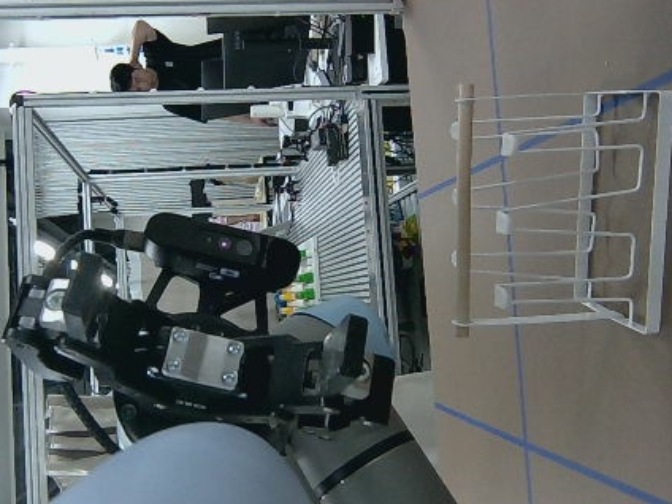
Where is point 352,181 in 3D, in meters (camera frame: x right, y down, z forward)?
(0.048, -0.209, 2.174)

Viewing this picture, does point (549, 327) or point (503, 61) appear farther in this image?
point (503, 61)

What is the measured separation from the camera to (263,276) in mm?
408

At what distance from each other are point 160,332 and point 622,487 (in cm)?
64.9

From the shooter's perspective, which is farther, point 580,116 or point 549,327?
point 549,327

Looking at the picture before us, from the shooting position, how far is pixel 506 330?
3.528ft

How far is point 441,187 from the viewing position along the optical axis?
131.7cm

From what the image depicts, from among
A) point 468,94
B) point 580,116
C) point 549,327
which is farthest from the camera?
point 549,327

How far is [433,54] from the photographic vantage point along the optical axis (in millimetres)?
1306

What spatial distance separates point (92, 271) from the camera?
0.864 feet

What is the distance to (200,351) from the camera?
0.31 metres

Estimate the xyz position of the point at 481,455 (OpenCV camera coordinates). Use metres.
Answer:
(0.233, 0.330, 1.208)

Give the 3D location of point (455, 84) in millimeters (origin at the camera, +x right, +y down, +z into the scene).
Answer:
(193, -272, 1210)

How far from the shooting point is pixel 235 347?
1.031 ft

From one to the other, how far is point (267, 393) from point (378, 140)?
1.81 metres

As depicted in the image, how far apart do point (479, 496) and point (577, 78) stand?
712mm

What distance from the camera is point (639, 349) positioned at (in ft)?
2.48

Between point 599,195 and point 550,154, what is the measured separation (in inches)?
6.10

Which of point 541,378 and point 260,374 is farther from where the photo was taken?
point 541,378

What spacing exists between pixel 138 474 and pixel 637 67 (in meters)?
0.71

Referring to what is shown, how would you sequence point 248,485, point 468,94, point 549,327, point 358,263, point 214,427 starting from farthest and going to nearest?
point 358,263
point 549,327
point 468,94
point 214,427
point 248,485

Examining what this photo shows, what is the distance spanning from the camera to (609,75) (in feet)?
2.56

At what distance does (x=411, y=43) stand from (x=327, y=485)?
3.635 feet
